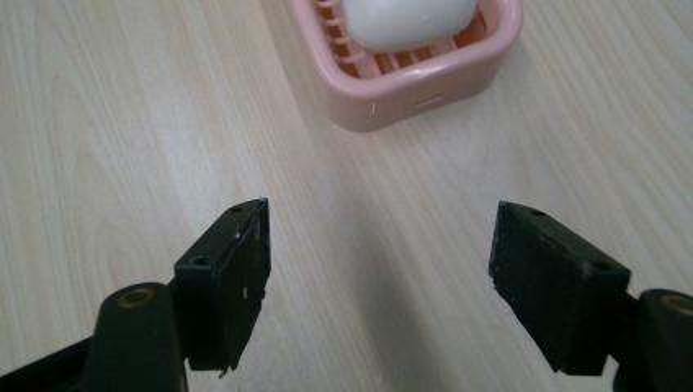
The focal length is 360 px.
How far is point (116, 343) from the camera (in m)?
0.054
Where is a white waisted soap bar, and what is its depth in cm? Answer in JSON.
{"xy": [391, 25], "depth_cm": 13.0}
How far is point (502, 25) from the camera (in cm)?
13.7
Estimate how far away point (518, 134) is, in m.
0.163
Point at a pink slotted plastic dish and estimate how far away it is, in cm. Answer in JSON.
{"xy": [381, 87], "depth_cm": 13.5}
